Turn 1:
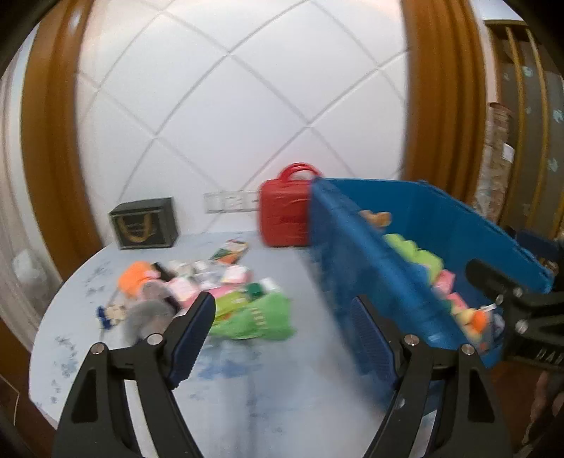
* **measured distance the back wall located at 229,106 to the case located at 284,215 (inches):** 18
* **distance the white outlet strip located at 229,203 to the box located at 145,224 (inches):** 14
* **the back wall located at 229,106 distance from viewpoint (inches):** 26
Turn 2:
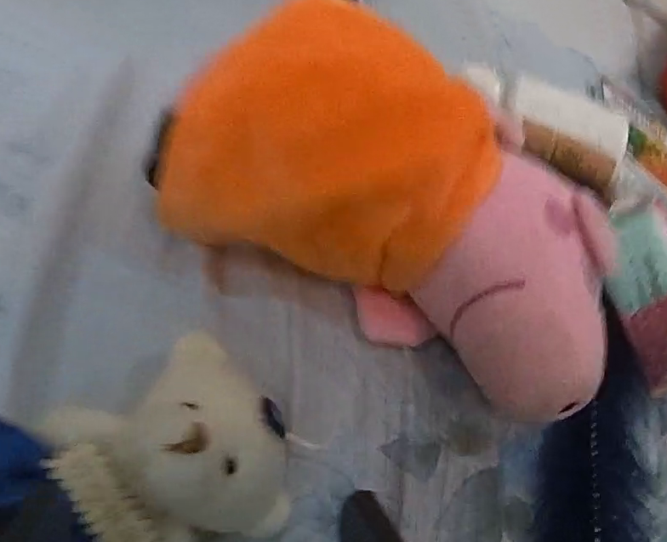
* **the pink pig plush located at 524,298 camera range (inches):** 6
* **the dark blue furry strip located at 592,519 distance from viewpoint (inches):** 7
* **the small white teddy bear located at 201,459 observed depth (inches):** 4
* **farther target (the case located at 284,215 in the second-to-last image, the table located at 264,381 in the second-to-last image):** case
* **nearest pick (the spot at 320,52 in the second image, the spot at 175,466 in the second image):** spot at 175,466 in the second image
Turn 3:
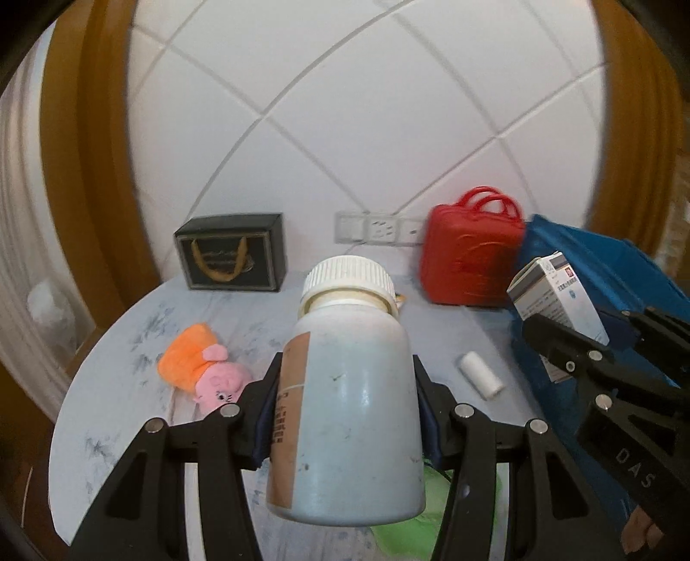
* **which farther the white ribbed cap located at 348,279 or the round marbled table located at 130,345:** round marbled table
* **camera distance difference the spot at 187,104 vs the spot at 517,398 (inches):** 3
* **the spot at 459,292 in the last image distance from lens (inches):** 23
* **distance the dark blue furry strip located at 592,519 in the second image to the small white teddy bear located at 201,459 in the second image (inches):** 7
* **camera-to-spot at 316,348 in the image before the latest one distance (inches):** 8
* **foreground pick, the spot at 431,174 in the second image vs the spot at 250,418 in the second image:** spot at 250,418 in the second image
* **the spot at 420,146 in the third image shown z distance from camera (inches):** 22
